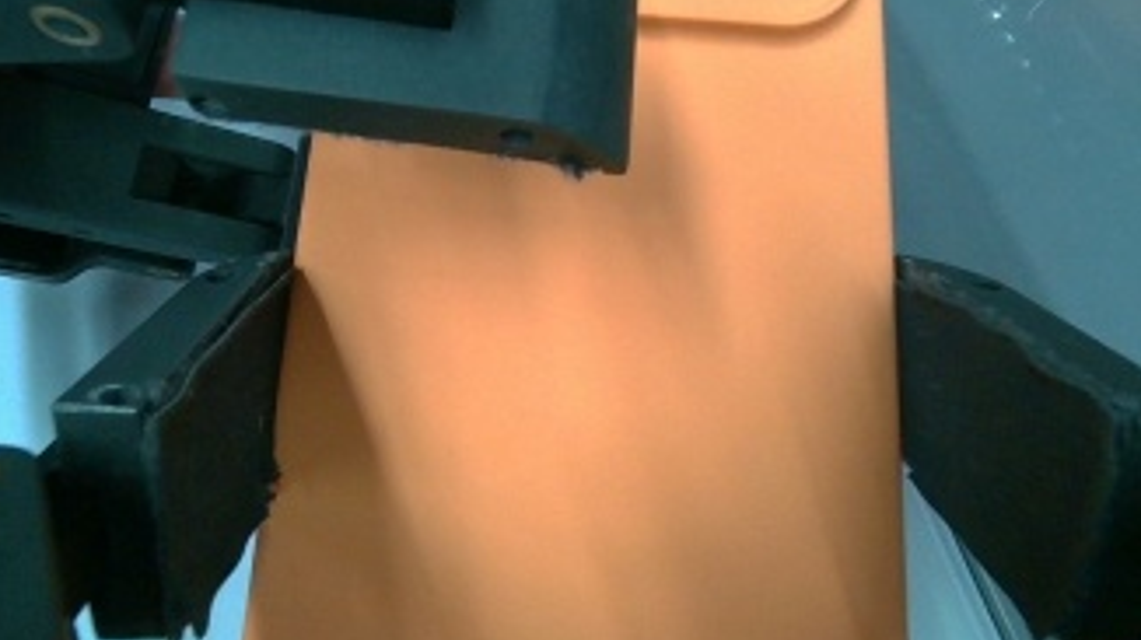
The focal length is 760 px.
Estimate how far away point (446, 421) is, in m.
0.080
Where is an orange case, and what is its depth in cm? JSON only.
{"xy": [589, 393], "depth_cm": 8.0}
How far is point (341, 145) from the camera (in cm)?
8.5
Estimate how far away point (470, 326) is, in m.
0.082
